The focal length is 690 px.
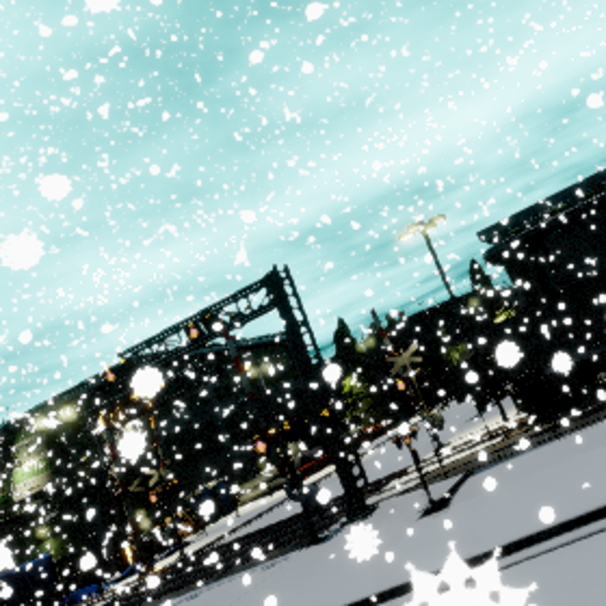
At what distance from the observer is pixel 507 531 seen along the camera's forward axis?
1363cm

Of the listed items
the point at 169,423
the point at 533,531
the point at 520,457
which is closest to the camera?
the point at 533,531

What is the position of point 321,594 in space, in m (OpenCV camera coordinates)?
(0.62, 6.04, 16.37)

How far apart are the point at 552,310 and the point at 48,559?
32.9m

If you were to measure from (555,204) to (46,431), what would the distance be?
162ft

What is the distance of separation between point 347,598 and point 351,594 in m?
0.31

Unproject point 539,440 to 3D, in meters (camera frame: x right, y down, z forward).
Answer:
(7.79, 4.36, 22.50)

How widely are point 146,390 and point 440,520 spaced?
49.1 feet

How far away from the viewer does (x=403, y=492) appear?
84.3ft

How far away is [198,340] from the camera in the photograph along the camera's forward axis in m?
27.1

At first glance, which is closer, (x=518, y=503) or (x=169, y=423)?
(x=518, y=503)

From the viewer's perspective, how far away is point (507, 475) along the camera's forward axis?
20745 mm

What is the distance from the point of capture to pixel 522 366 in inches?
1085

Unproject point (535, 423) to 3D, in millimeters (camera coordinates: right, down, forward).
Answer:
(9478, 4716, 27813)

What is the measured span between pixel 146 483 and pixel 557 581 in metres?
53.2

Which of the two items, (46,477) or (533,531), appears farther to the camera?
(46,477)

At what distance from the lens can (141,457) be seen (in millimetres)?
63865

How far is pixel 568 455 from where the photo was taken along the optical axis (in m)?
19.4

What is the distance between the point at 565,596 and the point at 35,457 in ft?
216

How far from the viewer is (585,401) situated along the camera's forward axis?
25487mm

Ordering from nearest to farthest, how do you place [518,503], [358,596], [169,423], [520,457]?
1. [358,596]
2. [518,503]
3. [520,457]
4. [169,423]

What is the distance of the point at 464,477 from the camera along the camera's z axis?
23063 mm

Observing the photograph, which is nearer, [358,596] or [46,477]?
[358,596]
